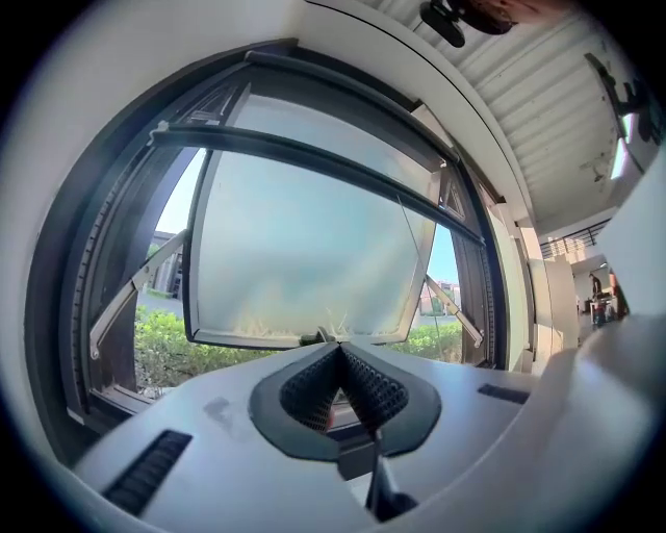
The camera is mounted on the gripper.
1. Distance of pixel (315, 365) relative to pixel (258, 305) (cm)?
about 40.7 centimetres
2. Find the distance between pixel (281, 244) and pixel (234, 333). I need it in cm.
about 30.0 centimetres
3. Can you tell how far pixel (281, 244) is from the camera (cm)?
about 42.1 centimetres
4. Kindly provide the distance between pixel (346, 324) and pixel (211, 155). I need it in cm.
about 64.1 centimetres
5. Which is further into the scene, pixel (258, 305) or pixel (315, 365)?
pixel (258, 305)
